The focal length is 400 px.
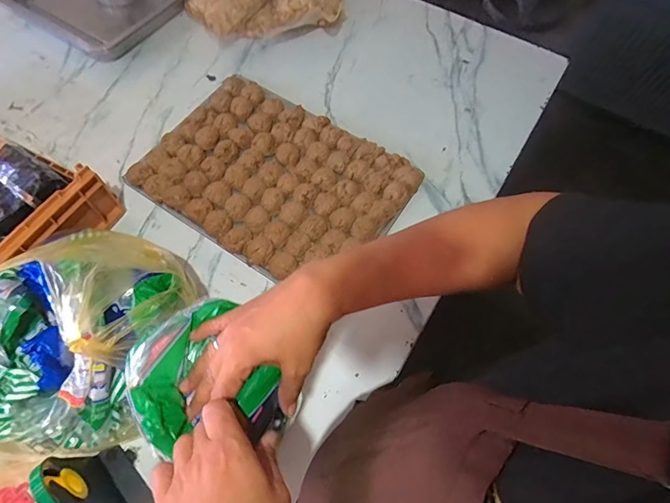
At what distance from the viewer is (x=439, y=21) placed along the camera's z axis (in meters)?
0.917

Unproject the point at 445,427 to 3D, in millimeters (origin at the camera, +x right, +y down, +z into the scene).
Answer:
(67, 107, 247)

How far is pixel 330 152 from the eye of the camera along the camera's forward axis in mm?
717

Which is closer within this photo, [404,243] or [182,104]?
[404,243]

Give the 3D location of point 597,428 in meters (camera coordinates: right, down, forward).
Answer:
(0.124, 0.084, 0.196)

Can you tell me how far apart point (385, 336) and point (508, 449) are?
0.396 metres

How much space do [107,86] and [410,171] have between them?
2.117 feet

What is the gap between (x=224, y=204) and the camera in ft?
2.226

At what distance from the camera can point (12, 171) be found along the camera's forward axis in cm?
55.7

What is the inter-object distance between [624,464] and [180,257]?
0.610 meters

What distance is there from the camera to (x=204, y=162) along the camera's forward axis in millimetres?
711

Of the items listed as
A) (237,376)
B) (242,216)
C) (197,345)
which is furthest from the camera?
(242,216)

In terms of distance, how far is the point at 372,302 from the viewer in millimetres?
336

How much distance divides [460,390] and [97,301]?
406 mm

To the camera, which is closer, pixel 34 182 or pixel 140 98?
pixel 34 182

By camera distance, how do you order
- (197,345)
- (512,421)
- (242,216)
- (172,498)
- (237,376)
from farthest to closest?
1. (242,216)
2. (197,345)
3. (237,376)
4. (172,498)
5. (512,421)

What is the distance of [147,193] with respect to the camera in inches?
27.51

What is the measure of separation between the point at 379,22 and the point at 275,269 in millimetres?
636

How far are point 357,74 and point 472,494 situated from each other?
823 mm

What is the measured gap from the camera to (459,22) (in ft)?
2.973

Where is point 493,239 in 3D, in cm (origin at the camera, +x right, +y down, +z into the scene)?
(13.1, -1.0, 33.8)

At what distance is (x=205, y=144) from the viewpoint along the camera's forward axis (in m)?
0.724

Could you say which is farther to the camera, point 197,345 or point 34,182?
point 34,182
